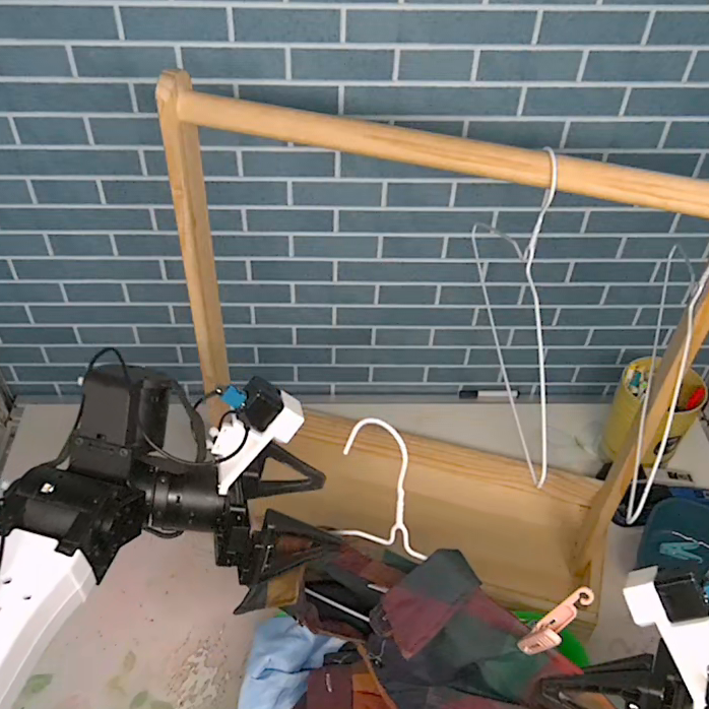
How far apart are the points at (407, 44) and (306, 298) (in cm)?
37.6
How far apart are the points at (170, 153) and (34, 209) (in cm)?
37.5
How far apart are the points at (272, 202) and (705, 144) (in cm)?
55.3
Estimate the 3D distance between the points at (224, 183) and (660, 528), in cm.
75.2
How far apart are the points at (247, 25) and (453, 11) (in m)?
0.23
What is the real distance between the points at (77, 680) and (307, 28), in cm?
82.1
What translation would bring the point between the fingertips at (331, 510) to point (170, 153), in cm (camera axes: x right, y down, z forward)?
-15.7, -34.2, 7.1
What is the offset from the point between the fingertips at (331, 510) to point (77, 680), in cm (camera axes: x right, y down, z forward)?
-32.0, 23.1, 28.9
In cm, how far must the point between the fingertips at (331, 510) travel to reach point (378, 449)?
50.2
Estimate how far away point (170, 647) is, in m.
0.96
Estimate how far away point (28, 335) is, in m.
1.17
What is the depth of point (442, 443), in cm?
114.2
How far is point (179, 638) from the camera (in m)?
0.96
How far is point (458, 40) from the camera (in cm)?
84.2
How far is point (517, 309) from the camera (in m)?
1.13
